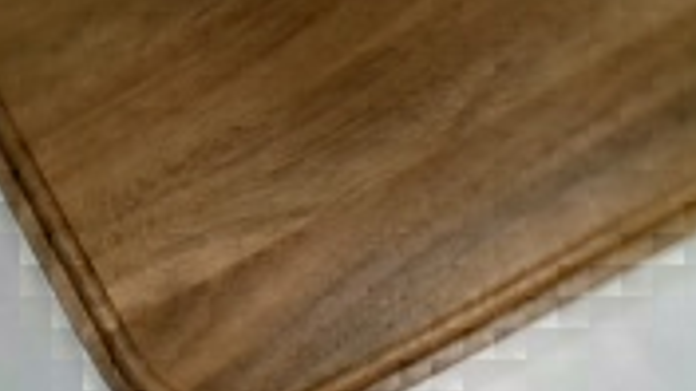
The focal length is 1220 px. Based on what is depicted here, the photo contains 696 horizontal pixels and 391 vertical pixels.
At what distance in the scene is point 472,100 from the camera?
1.358ft

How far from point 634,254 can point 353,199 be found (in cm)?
9.5

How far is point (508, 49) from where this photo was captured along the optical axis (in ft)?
1.36

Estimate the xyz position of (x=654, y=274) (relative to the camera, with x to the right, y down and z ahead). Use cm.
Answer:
(10.5, 2.7, 42.5)

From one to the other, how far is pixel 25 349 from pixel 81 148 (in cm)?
7.5

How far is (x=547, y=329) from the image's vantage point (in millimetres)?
426

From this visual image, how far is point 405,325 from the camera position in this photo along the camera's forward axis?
1.355 ft

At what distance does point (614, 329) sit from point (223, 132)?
0.494 feet

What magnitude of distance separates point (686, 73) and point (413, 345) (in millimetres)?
129

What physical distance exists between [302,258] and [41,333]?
0.325 ft

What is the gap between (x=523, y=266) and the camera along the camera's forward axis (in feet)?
1.35

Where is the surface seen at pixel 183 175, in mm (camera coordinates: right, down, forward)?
(-57, -7, 419)

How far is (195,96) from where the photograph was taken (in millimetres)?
420

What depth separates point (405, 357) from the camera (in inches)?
16.25

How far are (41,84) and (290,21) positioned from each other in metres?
0.09

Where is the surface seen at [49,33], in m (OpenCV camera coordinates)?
(-0.105, -0.057, 0.424)

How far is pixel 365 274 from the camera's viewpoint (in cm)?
41.4

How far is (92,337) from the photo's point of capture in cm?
41.7
